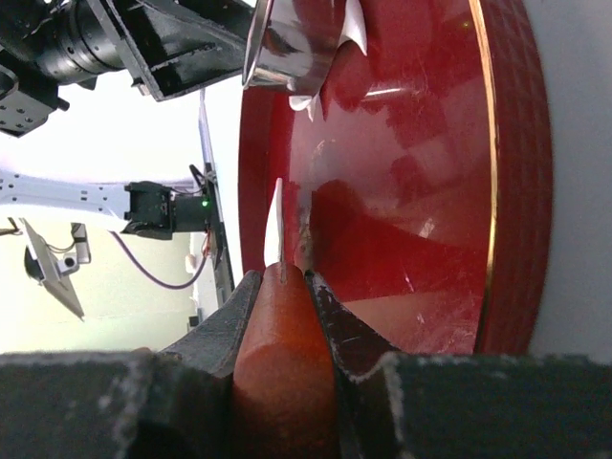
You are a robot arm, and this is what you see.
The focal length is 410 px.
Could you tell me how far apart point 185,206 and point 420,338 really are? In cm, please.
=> 58.6 cm
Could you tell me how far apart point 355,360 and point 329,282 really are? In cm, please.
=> 16.7 cm
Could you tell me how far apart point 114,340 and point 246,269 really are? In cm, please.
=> 170.0 cm
